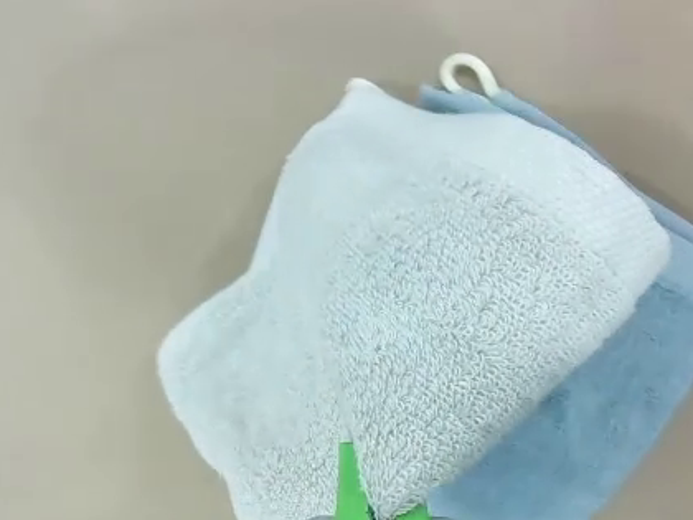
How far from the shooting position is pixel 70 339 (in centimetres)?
32.4

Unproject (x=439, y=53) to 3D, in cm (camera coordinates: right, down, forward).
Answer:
(4.5, -10.4, 28.7)

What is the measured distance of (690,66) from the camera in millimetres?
262

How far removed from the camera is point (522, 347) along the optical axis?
14.1 cm

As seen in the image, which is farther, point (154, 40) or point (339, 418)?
point (154, 40)

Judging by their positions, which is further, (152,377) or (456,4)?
(152,377)

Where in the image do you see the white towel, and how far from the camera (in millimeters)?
(429, 321), 146 millimeters

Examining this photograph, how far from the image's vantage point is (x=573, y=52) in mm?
274

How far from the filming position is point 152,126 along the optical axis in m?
0.317

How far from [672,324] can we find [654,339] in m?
0.010

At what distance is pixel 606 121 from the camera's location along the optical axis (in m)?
0.270

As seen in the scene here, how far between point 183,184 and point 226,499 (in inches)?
6.72

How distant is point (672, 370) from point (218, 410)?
0.188 m

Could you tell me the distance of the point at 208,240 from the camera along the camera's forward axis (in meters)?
0.307

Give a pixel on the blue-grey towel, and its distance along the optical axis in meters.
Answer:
(644, 370), 0.235 meters

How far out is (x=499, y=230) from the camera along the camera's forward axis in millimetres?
150

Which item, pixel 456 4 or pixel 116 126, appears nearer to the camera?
pixel 456 4

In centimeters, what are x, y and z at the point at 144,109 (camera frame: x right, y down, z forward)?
(-11.4, -8.6, 31.8)

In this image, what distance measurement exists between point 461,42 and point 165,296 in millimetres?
202
